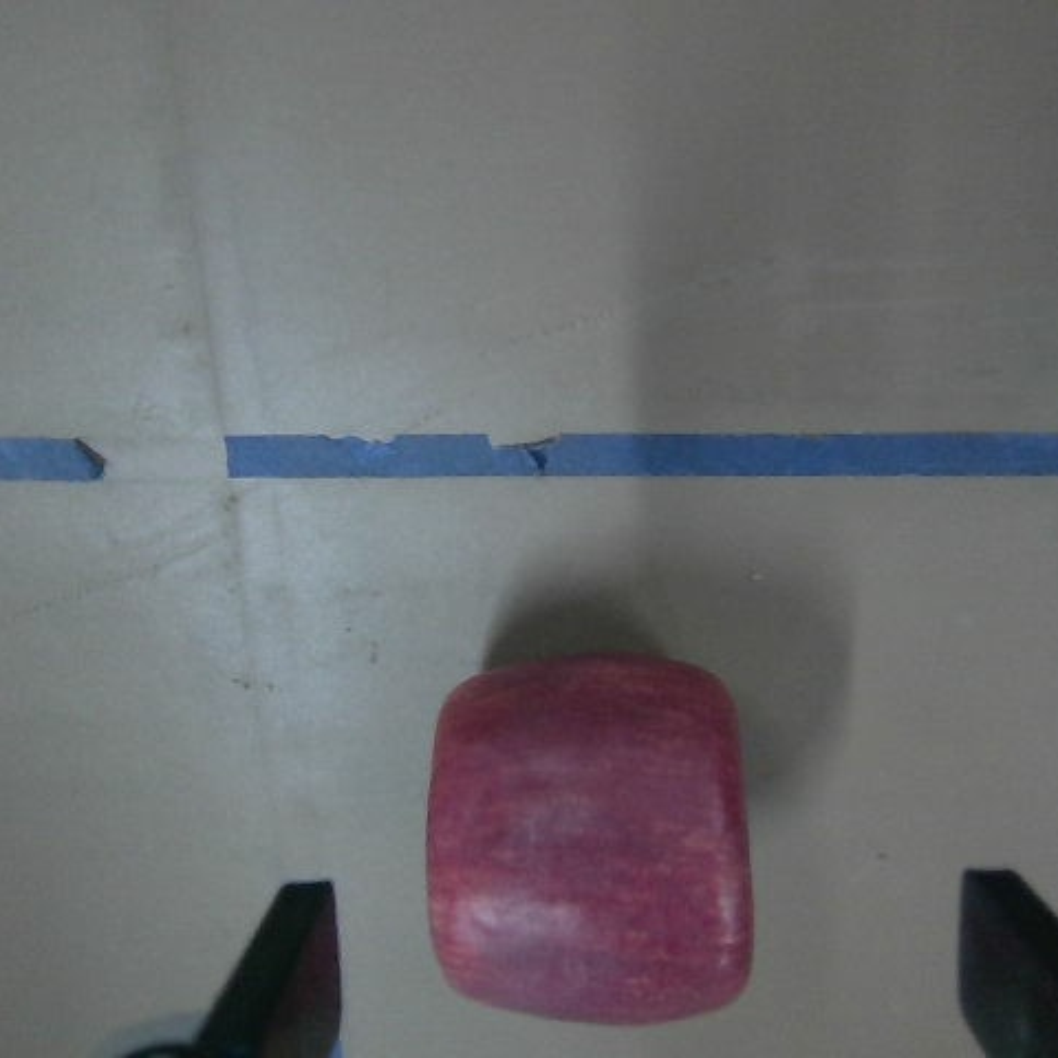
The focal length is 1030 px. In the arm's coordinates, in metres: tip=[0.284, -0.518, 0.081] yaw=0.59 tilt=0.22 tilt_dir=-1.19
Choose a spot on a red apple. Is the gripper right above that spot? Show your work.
Red apple: pixel (589, 832)
Going straight down, the gripper lands at: (637, 762)
Offset right in the image ≈ -0.009 m
Offset up in the image ≈ -0.011 m
Image right, in the arm's axes = (cos(yaw), sin(yaw)) = (cos(0.59), sin(0.59)) = (0.831, 0.556)
Image up, in the arm's axes = (-sin(yaw), cos(yaw)) = (-0.556, 0.831)
Move = offset right × image right + offset up × image up = -0.009 × (0.831, 0.556) + (-0.011) × (-0.556, 0.831) = (-0.001, -0.014) m
New position = tip + move = (0.284, -0.518) + (-0.001, -0.014) = (0.283, -0.532) m
Distance to move = √((-0.001)² + (-0.014)²) = 0.014 m
Lined up (within 0.02 m)? 0.014 < 0.02, so yes
